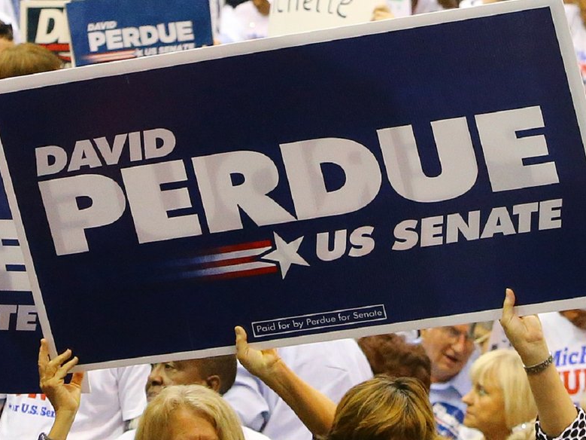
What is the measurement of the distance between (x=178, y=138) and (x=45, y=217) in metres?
0.39

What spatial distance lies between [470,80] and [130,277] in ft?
3.23

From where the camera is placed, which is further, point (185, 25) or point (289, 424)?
point (185, 25)

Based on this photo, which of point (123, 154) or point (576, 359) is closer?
point (123, 154)

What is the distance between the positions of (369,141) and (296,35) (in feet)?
0.95

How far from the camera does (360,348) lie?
26.7ft

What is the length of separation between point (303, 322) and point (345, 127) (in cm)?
47

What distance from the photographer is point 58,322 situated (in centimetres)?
571

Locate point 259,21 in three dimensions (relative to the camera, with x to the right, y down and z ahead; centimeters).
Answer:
(-23, -135, 1643)

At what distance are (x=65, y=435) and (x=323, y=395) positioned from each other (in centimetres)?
77

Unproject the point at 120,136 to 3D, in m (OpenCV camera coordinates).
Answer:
(-0.39, -0.19, 5.47)

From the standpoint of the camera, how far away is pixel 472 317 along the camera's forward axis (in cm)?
533

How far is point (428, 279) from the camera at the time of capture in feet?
17.6

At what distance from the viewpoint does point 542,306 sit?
17.2ft

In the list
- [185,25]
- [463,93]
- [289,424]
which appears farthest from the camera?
[185,25]

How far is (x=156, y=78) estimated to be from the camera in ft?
17.6

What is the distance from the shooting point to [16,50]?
28.6 ft

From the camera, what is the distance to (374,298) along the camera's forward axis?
5.43m

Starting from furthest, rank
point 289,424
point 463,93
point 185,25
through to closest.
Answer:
point 185,25
point 289,424
point 463,93

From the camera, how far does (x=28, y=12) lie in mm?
11493

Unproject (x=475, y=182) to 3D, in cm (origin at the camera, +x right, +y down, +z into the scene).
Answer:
(40, -8, 527)

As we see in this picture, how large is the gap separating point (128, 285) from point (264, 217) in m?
0.39

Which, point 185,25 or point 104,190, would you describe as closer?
point 104,190
